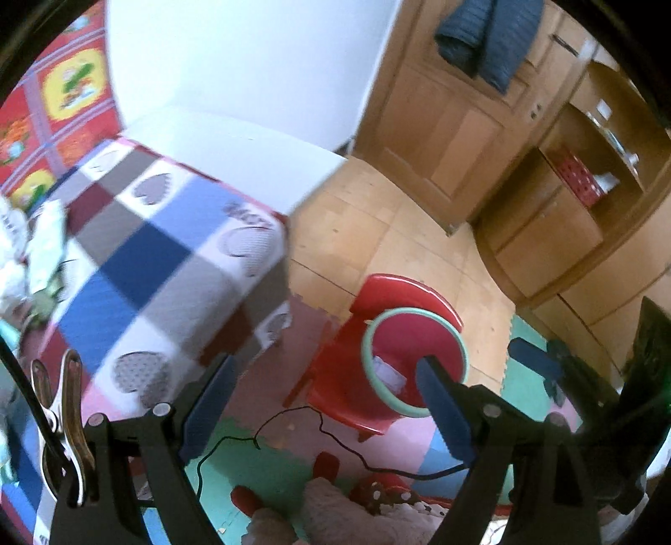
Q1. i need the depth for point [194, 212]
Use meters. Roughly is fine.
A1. 0.22

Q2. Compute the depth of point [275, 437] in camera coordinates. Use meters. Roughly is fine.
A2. 0.76

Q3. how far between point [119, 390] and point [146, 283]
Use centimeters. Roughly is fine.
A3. 9

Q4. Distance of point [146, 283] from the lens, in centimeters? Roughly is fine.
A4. 18

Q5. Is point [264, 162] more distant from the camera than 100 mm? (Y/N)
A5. Y.

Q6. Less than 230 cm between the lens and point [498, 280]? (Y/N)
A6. Y.

